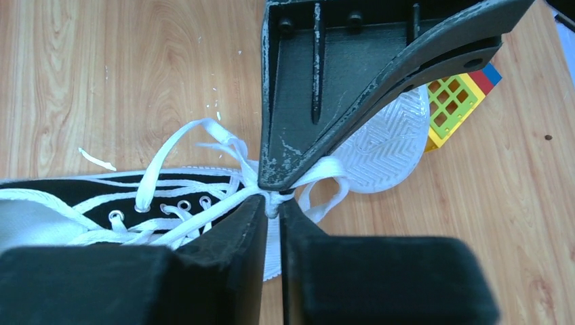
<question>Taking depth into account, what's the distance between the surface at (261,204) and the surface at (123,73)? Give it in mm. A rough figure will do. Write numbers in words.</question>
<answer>Two hundred eight millimetres</answer>
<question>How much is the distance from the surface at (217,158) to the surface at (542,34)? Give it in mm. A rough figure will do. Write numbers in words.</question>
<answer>Four hundred eighty-eight millimetres</answer>
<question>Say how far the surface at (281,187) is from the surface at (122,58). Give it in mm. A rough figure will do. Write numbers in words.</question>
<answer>Two hundred twenty-one millimetres</answer>
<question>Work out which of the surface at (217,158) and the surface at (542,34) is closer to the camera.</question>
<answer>The surface at (217,158)</answer>
